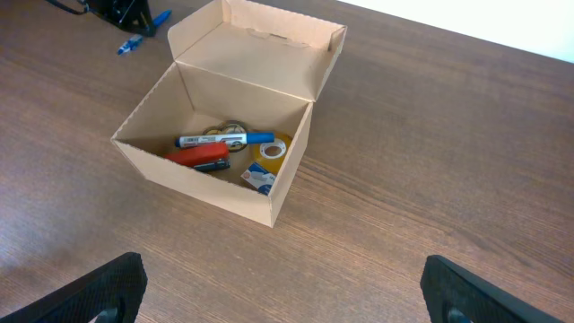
(1) Right or left: which way to slide the gripper toward the tape roll at x=270, y=152?
Solution: left
(2) How far away from the fingertips is the blue-capped marker at x=247, y=138? I need it in inches.
Solution: 12.6
